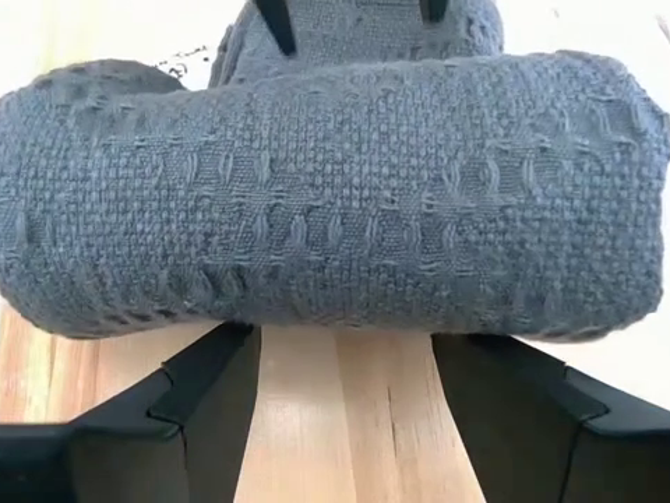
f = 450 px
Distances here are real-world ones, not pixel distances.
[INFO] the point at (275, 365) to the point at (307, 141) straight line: 92 mm.
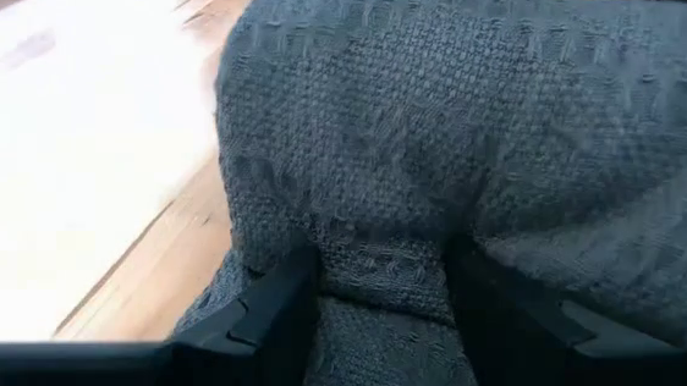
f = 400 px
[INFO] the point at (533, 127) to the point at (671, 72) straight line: 29 mm.
